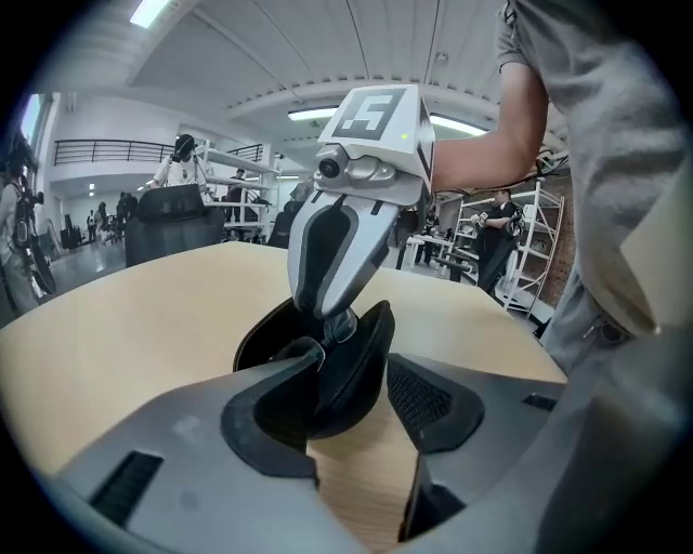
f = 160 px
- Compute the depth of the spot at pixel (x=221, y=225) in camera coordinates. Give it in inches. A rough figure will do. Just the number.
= 25
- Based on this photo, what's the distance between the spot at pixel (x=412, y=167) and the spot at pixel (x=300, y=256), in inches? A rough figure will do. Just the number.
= 5
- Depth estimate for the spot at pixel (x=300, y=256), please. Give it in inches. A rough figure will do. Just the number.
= 6
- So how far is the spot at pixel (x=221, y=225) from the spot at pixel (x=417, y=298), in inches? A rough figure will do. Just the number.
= 34
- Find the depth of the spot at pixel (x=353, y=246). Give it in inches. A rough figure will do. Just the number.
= 5
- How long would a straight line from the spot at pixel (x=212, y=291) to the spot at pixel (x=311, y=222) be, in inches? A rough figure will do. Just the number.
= 10
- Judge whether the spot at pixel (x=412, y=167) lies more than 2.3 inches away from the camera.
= yes
